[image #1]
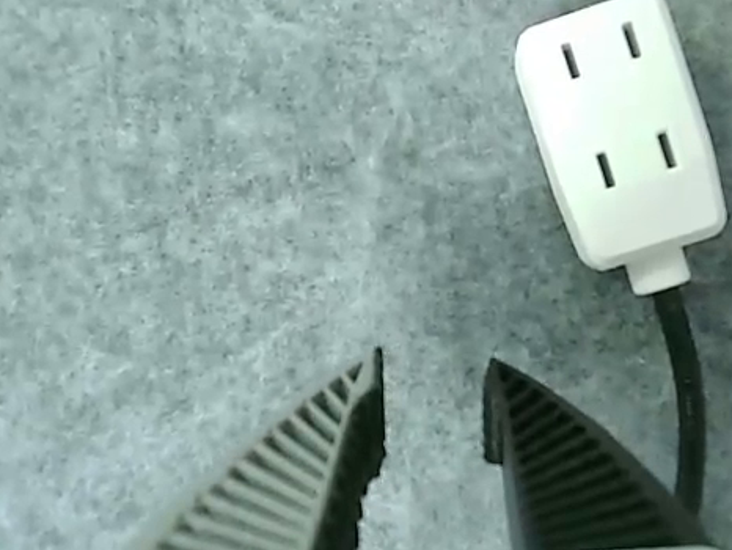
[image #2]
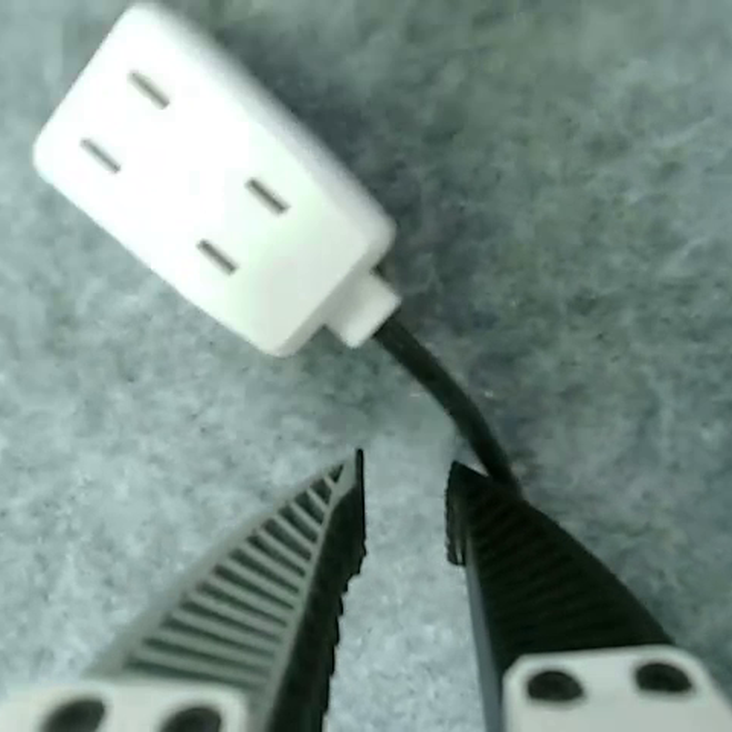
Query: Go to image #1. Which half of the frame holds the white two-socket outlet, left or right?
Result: right
